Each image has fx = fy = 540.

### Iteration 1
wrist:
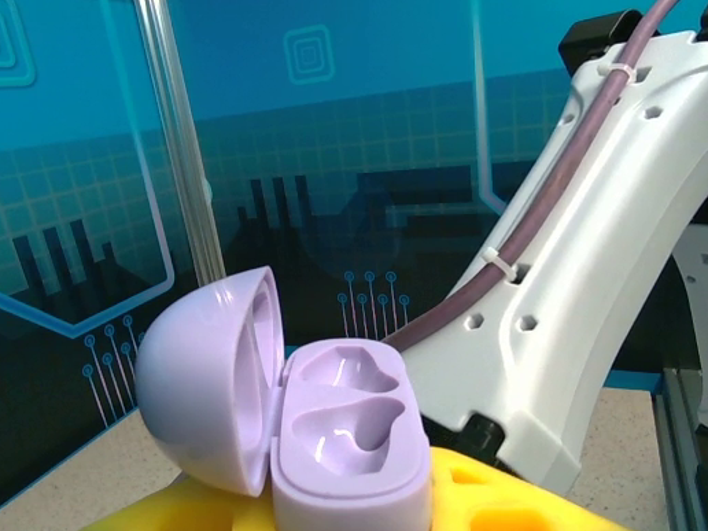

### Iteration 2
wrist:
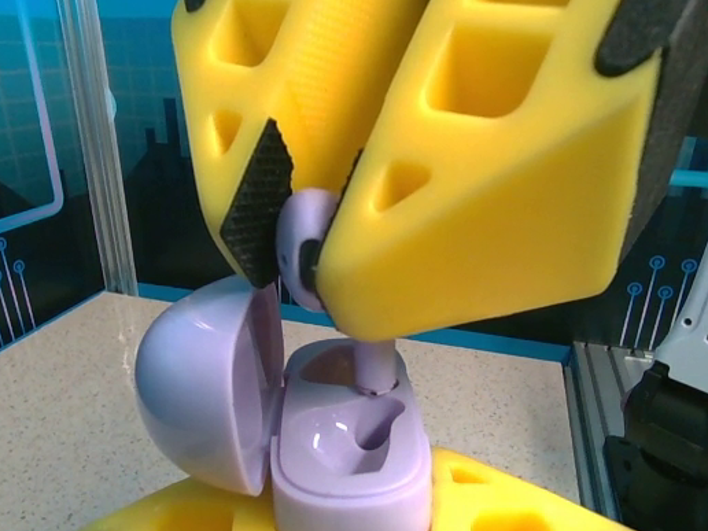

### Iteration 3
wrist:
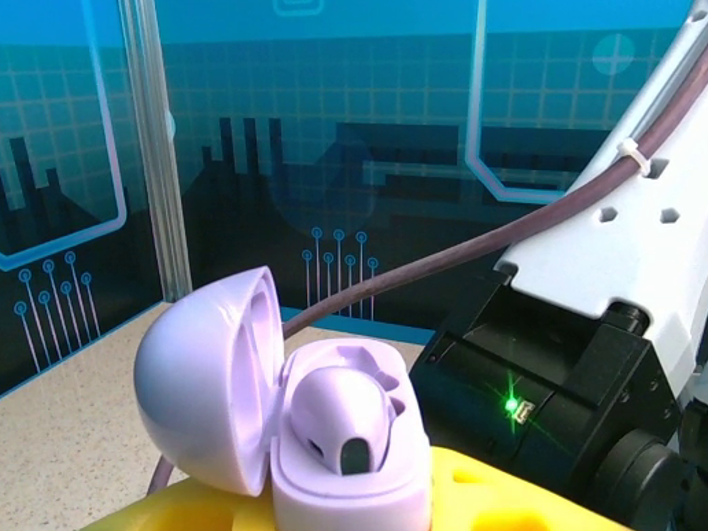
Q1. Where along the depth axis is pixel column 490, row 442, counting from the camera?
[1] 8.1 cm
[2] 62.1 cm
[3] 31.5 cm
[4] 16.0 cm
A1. [4] 16.0 cm

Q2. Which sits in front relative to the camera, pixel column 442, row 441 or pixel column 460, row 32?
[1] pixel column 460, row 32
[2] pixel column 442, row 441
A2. [2] pixel column 442, row 441

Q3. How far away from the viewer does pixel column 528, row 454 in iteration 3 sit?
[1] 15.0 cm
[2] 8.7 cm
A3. [1] 15.0 cm

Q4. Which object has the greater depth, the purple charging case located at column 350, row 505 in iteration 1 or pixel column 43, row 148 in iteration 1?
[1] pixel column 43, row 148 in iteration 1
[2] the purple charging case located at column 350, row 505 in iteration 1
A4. [1] pixel column 43, row 148 in iteration 1

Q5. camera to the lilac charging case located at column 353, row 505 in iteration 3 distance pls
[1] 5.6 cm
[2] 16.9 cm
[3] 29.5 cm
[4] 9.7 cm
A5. [1] 5.6 cm

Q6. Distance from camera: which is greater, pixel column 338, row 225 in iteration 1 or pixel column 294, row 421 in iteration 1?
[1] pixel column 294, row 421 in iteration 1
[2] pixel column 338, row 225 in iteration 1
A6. [2] pixel column 338, row 225 in iteration 1

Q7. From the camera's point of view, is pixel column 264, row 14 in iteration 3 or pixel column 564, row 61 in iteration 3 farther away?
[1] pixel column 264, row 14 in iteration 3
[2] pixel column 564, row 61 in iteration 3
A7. [1] pixel column 264, row 14 in iteration 3

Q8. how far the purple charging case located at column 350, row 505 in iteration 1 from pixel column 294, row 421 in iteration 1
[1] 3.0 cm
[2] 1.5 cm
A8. [2] 1.5 cm

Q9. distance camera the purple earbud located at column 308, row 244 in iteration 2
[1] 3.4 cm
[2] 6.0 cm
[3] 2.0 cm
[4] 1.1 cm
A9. [2] 6.0 cm

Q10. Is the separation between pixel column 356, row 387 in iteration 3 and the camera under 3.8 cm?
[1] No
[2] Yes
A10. [1] No

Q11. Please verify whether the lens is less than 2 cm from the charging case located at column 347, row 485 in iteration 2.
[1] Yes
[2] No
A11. [2] No

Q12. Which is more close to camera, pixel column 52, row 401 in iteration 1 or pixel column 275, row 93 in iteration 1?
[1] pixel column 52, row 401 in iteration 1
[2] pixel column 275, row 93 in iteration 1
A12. [1] pixel column 52, row 401 in iteration 1

